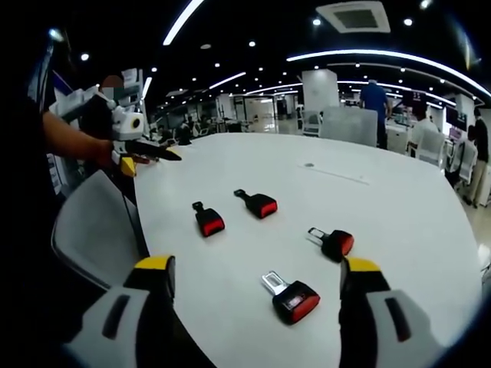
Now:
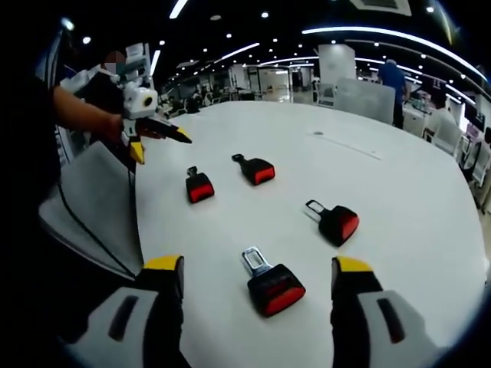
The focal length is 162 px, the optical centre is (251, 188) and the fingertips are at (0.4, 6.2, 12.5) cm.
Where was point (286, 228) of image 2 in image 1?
[294, 253]
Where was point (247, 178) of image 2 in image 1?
[252, 212]
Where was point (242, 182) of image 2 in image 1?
[248, 216]
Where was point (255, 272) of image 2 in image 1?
[276, 290]
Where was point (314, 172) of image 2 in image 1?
[311, 202]
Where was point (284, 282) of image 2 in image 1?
[302, 294]
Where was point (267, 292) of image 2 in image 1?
[290, 304]
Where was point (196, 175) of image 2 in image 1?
[205, 211]
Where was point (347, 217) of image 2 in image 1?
[344, 238]
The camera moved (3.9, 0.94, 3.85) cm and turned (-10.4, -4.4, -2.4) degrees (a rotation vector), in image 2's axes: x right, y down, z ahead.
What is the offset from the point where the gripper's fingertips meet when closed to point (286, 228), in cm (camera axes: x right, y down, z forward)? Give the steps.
In image 1: (294, 253)
Lens distortion: too large to triangulate
Depth by eye ~ 22.9 cm
Right of the camera ~ 5.2 cm
Down from the camera ~ 5.8 cm
Offset = (right, down, depth) - fingertips = (5.2, 5.8, 22.9) - (0.4, 6.2, 12.5) = (4.8, -0.4, 10.4) cm
Between the fingers? no
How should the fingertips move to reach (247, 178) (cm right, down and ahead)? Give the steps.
In image 1: (252, 212)
Lens distortion: small
With the camera's turn undone = (252, 212) rotated by (10.4, 4.4, 2.4) degrees = (264, 183)
Shift in x = 264 - 247 = 17 px
Pixels from centre = 264 - 251 = 13 px
Depth = (focal length * move right - pixels from centre * move ahead) / shift = (162 * 3.9 - 13 * 3.85) / 17 = (631.8 - 50.05) / 17 = 581.75 / 17 = 34.2 cm
Right of the camera = (x - centre x) * depth / focal length = (247 - 251) * 34.2 / 162 = -0.8 cm
Down from the camera = (y - centre y) * depth / focal length = (178 - 188) * 34.2 / 162 = -2.1 cm
Offset = (right, down, depth) - fingertips = (-0.8, -2.1, 34.2) - (0.4, 6.2, 12.5) = (-1.2, -8.3, 21.7) cm
Between the fingers? no
